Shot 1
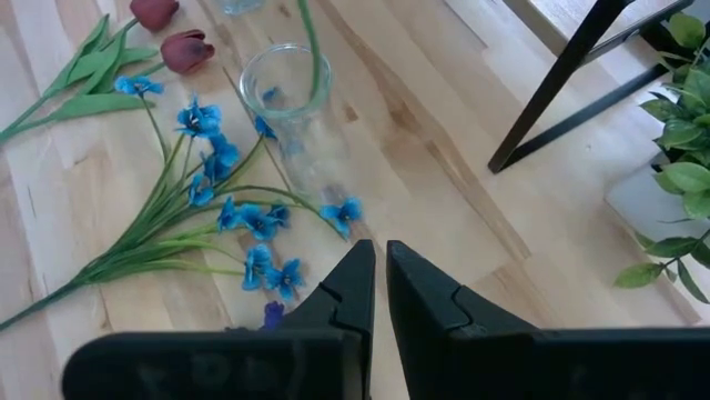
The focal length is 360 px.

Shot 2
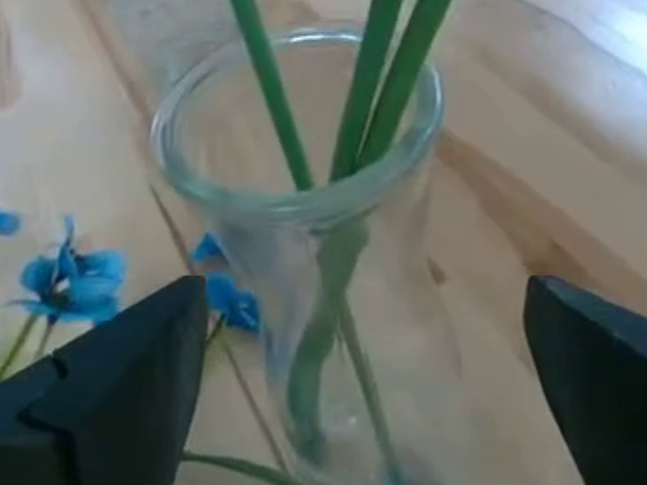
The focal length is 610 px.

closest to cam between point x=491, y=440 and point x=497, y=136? point x=491, y=440
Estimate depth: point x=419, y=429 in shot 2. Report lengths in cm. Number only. 20.3
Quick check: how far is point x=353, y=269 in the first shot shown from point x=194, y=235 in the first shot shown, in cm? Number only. 25.1
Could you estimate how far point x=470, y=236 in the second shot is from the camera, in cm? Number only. 24.6
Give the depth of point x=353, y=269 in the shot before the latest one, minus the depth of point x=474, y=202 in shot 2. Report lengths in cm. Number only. -17.3
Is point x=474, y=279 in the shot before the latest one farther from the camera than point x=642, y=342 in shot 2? yep
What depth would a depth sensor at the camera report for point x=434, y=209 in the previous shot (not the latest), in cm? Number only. 29.8
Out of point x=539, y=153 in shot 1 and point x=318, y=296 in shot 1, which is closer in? point x=318, y=296 in shot 1
